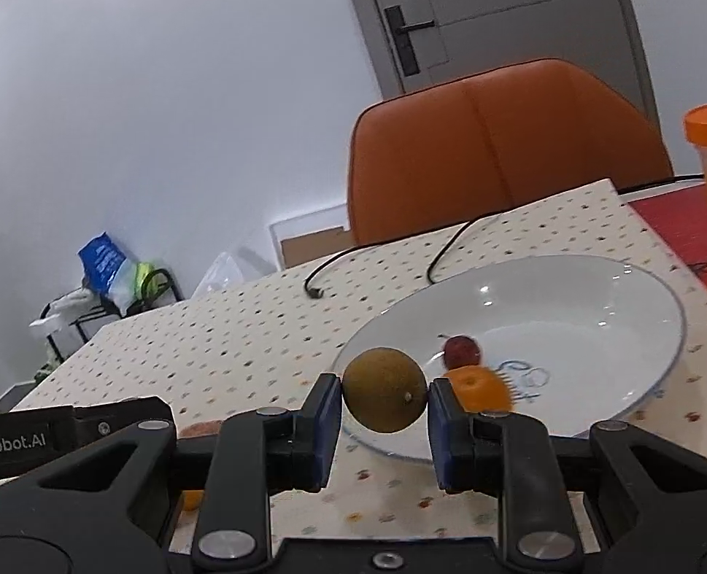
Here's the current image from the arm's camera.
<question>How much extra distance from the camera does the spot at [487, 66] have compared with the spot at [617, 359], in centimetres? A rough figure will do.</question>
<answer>132</answer>
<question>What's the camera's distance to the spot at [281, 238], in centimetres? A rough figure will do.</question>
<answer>192</answer>
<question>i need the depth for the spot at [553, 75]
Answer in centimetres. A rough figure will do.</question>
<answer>73</answer>
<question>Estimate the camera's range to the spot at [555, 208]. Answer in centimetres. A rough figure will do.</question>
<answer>56</answer>
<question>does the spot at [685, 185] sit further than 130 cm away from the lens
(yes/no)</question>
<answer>no</answer>
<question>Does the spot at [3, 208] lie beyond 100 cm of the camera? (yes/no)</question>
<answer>yes</answer>
